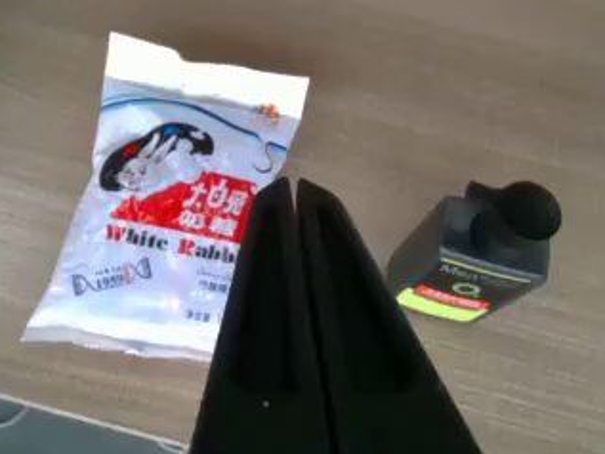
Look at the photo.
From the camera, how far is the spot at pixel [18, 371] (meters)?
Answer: 0.362m from the camera.
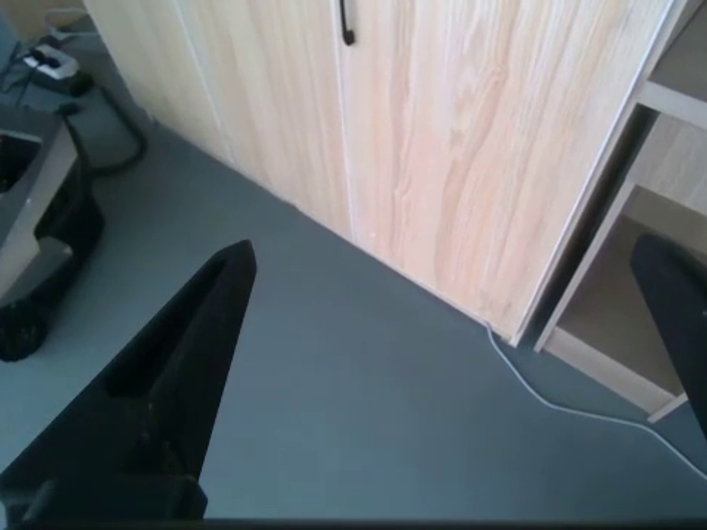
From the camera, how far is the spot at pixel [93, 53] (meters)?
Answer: 1.696m from the camera.
